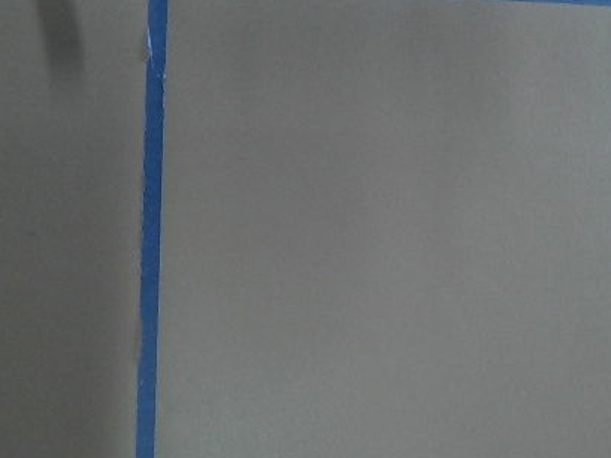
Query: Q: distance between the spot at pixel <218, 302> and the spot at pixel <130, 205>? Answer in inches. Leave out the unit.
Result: 3
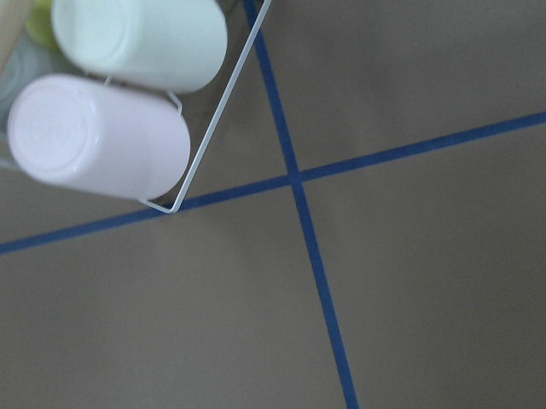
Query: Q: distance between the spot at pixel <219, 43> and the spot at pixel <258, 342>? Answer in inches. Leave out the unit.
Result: 10
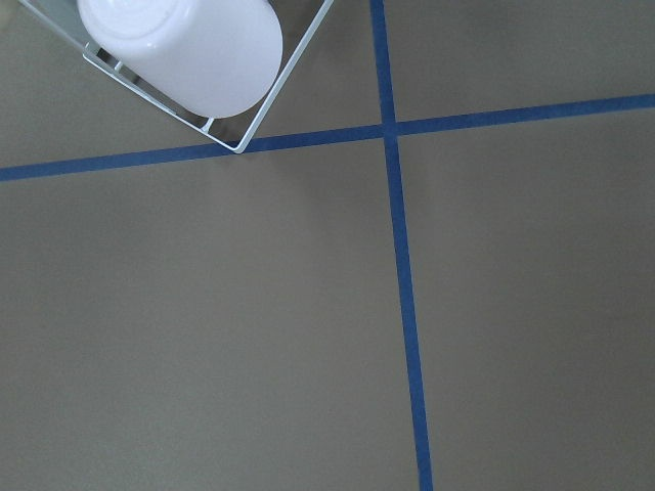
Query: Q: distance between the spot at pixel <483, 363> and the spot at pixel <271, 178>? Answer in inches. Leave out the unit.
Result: 8
